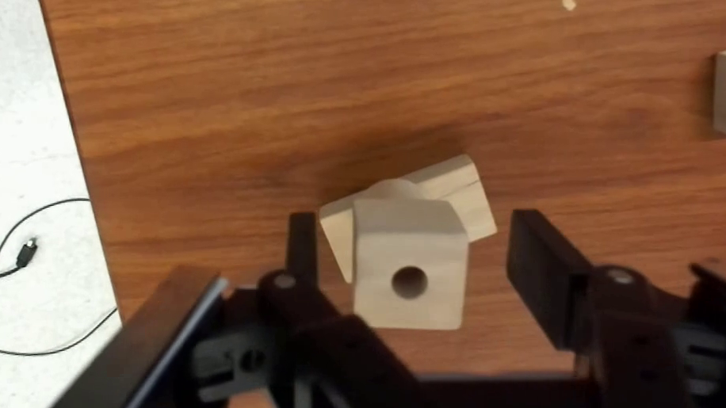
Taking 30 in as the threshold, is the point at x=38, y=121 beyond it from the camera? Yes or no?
Yes
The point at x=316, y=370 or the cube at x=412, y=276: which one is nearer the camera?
I'd say the point at x=316, y=370.
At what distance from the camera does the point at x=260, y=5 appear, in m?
Approximately 0.203 m.
